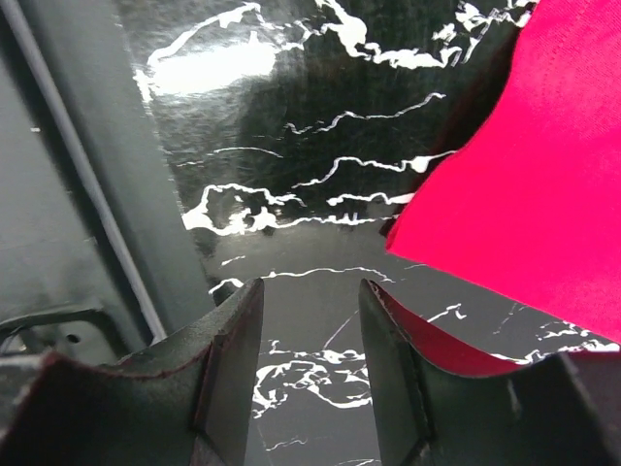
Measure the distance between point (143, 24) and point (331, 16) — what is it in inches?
2.55

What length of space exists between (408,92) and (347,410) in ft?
0.602

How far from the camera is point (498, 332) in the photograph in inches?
7.99

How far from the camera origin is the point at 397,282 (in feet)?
0.609

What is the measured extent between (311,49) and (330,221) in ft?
0.228

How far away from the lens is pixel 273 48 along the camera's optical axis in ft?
0.439

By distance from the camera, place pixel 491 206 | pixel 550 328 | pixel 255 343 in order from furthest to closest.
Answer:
pixel 550 328 → pixel 491 206 → pixel 255 343

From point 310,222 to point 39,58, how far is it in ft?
0.385

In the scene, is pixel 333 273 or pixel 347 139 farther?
pixel 333 273

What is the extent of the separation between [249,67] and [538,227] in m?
0.141

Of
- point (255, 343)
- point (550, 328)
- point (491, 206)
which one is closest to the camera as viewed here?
point (255, 343)

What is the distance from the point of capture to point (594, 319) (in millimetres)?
197

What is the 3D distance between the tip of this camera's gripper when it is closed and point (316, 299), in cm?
4.2

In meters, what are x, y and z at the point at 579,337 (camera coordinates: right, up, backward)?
(0.146, -0.055, -0.207)

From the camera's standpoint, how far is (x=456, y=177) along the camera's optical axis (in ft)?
0.521

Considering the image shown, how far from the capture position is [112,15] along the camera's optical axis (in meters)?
0.128

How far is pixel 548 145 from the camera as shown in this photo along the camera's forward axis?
0.500ft

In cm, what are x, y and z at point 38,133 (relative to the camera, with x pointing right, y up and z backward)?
(-10.6, 4.0, -14.4)

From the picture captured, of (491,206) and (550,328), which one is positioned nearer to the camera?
(491,206)

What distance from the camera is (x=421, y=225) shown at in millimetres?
169

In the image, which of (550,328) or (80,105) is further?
(550,328)

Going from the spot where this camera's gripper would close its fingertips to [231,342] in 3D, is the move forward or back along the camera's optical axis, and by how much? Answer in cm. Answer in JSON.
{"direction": "back", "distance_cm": 5.6}

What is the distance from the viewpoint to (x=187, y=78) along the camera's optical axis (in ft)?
0.452

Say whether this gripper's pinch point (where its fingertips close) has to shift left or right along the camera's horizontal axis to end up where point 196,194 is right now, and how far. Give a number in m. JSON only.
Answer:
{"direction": "left", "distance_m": 0.048}

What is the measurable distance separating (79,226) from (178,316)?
0.062m

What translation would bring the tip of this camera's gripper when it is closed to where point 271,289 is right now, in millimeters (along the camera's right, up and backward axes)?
(-19, -6, -36)

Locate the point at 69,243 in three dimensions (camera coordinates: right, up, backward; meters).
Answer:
(-0.109, -0.003, -0.167)
